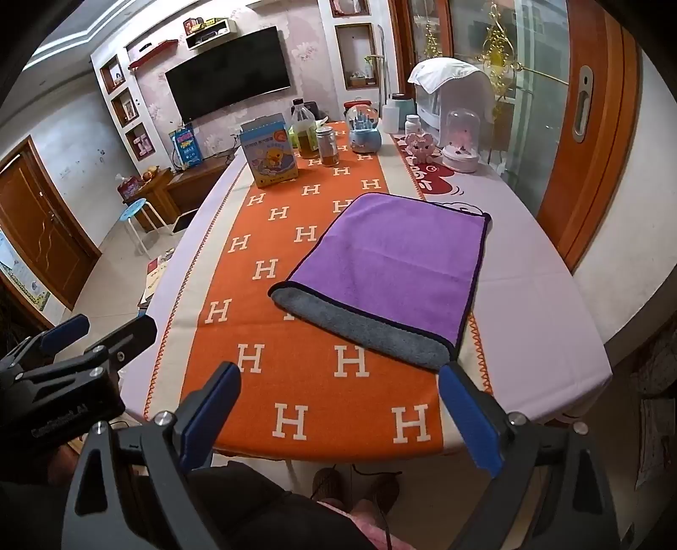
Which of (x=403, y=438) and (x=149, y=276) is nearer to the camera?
(x=403, y=438)

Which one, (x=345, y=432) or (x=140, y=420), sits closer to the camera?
(x=345, y=432)

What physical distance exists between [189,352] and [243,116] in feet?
7.698

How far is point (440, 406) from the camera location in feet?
0.890

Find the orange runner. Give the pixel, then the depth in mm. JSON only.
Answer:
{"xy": [321, 388], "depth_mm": 310}

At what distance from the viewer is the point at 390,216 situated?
0.483 metres

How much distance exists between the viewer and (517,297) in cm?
34.1

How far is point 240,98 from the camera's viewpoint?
1.680 m

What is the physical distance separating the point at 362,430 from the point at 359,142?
0.717m

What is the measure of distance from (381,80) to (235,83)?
1.237 m

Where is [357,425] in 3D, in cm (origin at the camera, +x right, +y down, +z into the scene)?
(2.1, 15.9, 27.5)

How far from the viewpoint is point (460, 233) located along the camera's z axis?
1.425 feet

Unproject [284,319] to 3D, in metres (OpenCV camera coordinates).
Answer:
(-0.083, 0.043, 0.383)

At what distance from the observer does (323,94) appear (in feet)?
5.732

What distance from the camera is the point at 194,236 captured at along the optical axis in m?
0.575

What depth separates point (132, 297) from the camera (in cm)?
161.4

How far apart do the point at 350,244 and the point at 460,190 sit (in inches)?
12.46

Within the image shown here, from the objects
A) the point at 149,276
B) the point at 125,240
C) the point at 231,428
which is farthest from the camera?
the point at 125,240
